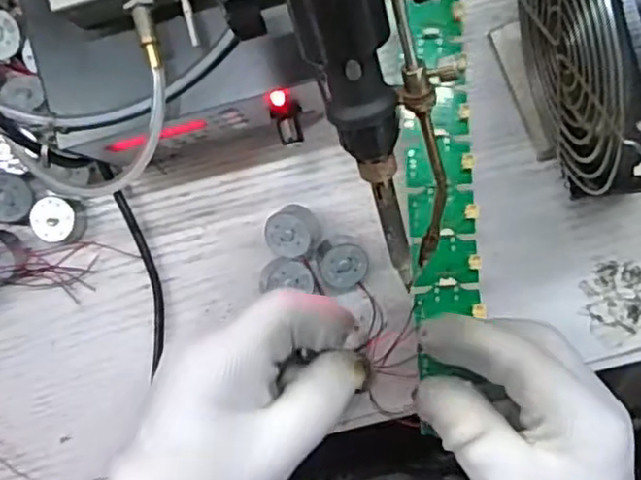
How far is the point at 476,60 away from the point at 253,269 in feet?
0.501

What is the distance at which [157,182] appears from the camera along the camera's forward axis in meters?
0.344

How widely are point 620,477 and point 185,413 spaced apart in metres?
0.172

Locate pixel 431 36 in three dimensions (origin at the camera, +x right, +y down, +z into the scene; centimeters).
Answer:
(4.9, -8.9, 29.7)

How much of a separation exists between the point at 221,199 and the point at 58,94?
93 millimetres

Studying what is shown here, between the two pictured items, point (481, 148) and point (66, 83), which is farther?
point (481, 148)

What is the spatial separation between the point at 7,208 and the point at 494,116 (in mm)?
244

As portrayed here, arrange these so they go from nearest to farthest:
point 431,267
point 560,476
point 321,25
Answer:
point 321,25 < point 560,476 < point 431,267

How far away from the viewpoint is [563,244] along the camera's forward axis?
0.329 m

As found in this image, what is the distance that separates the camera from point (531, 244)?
330mm

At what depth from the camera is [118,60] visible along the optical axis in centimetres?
29.3

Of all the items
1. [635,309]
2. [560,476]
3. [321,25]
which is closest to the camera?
[321,25]

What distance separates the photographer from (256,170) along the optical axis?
342 mm

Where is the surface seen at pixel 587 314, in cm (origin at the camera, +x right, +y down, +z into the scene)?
(13.2, 3.7, 32.7)

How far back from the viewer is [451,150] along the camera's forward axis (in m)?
0.298

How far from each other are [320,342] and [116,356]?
0.136 m

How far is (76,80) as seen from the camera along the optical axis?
0.286 meters

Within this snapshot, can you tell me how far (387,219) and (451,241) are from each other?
6.7 cm

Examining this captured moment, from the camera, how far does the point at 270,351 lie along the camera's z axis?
26.1cm

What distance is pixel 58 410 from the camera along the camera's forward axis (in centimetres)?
35.1

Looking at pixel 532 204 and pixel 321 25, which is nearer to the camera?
pixel 321 25

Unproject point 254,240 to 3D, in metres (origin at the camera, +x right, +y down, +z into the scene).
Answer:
(-0.033, 0.001, 0.338)
